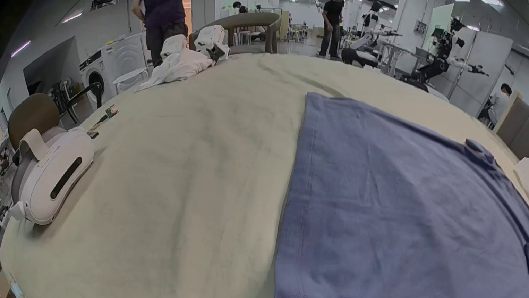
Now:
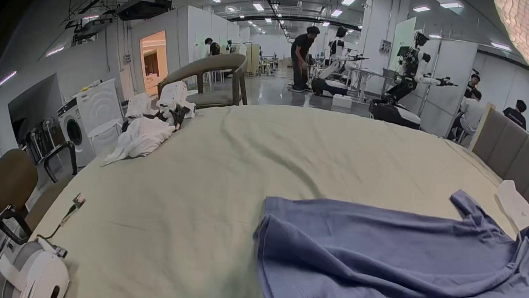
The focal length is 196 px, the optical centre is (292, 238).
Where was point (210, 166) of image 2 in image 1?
[251, 82]
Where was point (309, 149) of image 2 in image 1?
[344, 84]
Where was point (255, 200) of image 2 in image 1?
[296, 102]
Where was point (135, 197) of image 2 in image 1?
[174, 100]
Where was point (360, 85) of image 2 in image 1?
[391, 62]
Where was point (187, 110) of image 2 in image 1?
[222, 53]
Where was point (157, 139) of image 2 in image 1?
[195, 66]
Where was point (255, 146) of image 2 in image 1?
[293, 75]
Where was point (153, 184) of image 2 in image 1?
[194, 93]
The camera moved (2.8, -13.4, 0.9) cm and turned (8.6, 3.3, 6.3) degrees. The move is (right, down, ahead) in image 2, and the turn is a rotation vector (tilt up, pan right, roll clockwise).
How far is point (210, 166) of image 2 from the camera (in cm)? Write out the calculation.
In image 1: (251, 82)
Lens distortion: too large to triangulate
Estimated depth ≈ 39.4 cm
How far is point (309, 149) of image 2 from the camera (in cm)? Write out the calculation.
In image 1: (344, 84)
Lens distortion: too large to triangulate
Estimated depth ≈ 46.8 cm
